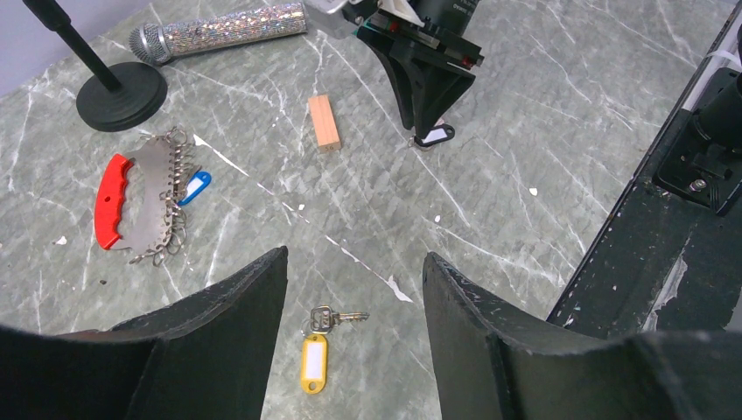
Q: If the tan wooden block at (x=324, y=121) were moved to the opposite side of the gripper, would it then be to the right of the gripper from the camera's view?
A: yes
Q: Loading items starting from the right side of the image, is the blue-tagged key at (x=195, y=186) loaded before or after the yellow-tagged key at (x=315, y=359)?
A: after
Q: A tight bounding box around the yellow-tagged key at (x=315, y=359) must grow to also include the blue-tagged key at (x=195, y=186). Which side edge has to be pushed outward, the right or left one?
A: left
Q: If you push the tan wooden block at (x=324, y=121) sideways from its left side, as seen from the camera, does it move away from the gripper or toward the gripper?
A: toward the gripper
